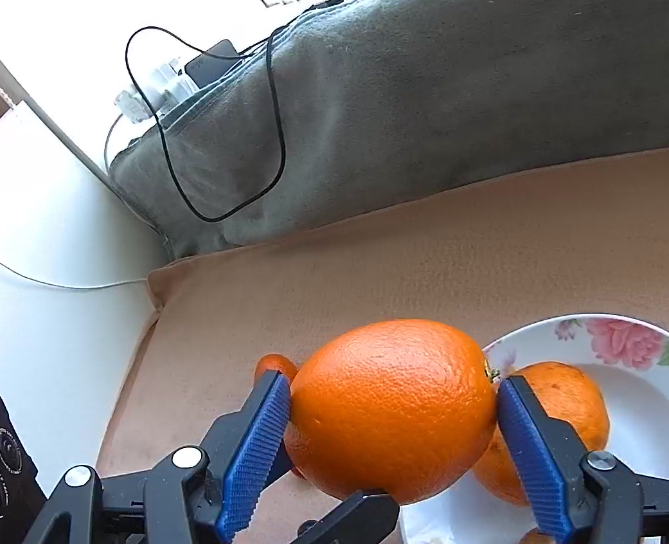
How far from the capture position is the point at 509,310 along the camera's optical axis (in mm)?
249

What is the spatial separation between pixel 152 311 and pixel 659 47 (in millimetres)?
665

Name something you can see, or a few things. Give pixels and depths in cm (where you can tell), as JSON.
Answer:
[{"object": "grey blanket", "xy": [515, 65], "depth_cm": 21.8}, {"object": "mandarin", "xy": [275, 365]}, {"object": "white ledge", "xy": [2, 292]}, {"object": "large orange", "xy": [393, 407], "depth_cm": 10.3}]

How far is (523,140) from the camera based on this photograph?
0.266 metres

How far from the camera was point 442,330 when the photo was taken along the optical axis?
121mm

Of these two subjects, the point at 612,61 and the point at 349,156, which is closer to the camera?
the point at 612,61

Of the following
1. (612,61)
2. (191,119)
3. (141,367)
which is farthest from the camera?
(141,367)

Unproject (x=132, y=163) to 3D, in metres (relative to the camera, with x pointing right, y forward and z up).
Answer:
(-0.264, 0.452, 0.139)

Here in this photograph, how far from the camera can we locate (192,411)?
38.6 cm

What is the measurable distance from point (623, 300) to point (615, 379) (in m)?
0.059

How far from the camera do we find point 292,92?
0.977 ft

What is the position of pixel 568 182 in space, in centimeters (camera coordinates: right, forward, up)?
(18.1, 26.6, 7.2)

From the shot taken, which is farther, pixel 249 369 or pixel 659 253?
pixel 249 369

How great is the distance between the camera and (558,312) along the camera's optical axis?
0.226 metres

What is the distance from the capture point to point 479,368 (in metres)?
0.112

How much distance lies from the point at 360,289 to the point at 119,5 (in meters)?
0.648

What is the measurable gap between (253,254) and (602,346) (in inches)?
15.72

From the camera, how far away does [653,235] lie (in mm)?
203
